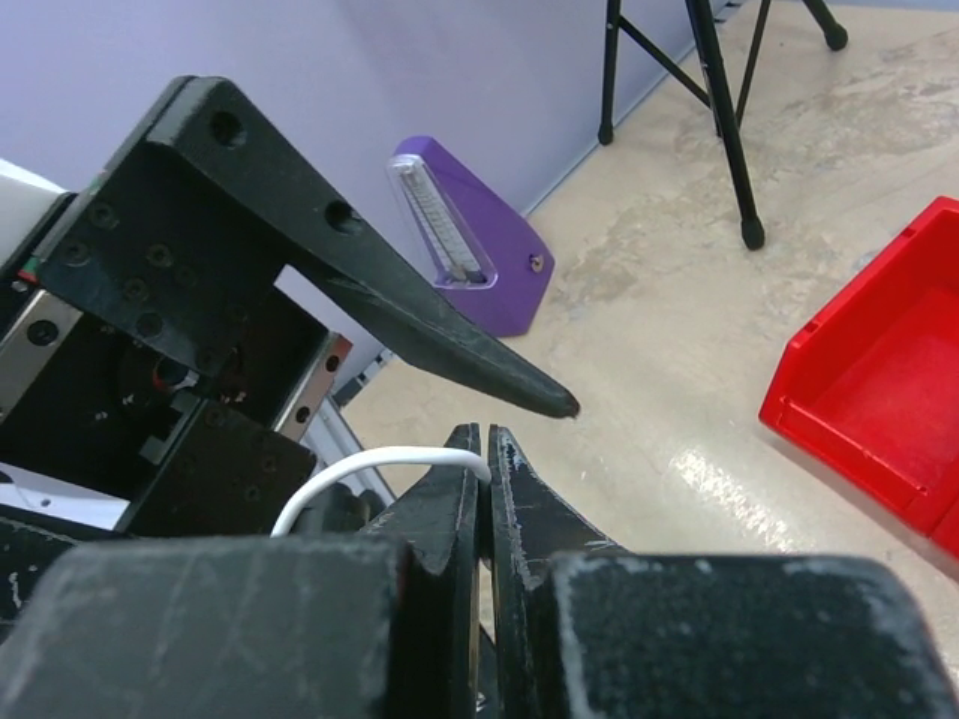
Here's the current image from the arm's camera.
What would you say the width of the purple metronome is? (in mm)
89 millimetres.

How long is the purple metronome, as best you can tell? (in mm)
203 millimetres.

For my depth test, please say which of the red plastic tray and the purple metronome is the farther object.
The purple metronome.

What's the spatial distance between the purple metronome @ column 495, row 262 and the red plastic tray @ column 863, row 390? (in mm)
323 millimetres.

